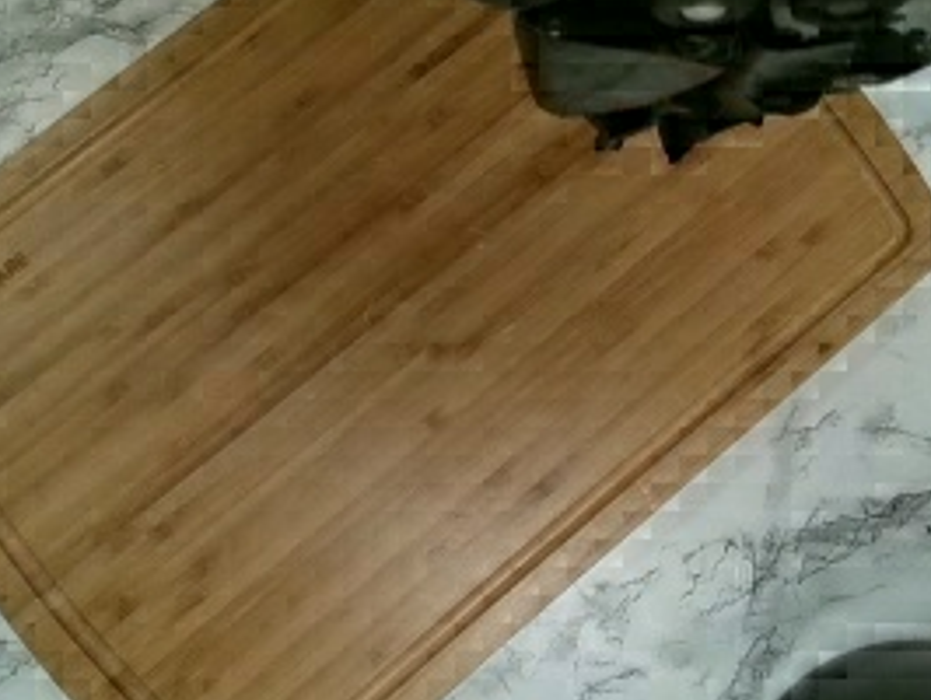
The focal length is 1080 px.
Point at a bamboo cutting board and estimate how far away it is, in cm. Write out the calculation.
Pixel: (383, 358)
Endpoints: (163, 46), (600, 551)
Apparent span = sqrt((600 - 163)^2 + (551 - 46)^2) = 668 px
Actual span: about 29.4 cm
Distance = focal length * actual span / apparent span = 1080 * 29.4 / 668 = 47.5 cm
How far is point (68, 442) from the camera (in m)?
0.456
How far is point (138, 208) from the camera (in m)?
0.473
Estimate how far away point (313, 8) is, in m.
0.487
